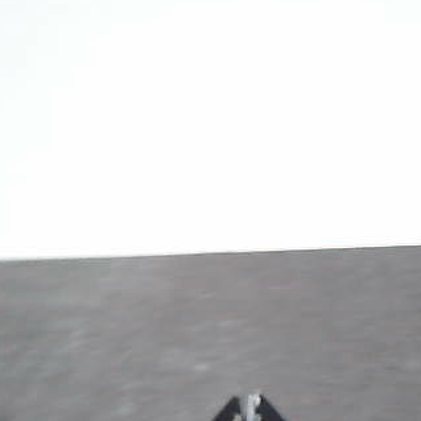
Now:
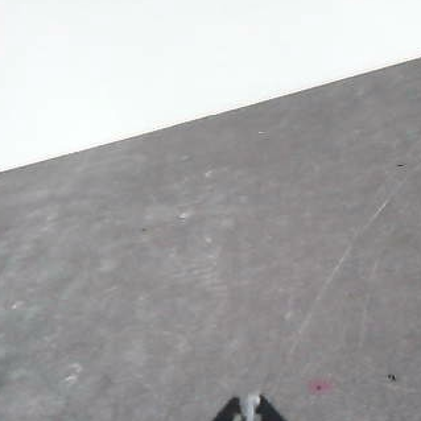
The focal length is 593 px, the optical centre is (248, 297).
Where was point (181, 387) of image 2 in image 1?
out of view
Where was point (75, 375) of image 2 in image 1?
out of view
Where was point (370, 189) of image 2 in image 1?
[361, 385]
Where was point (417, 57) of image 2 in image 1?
[417, 243]
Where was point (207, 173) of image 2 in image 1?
[224, 322]
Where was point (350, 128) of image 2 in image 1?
[351, 309]
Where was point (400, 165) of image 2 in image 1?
[389, 366]
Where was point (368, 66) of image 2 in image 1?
[375, 241]
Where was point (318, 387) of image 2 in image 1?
out of view
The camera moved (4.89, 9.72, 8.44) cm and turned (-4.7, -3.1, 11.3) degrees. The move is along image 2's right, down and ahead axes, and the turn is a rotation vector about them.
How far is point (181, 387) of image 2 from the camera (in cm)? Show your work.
Same point in image 1: out of view, so can't triangulate
Estimated depth ≈ 33.2 cm
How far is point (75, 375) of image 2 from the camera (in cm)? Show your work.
Same point in image 1: out of view, so can't triangulate
Estimated depth ≈ 36.7 cm
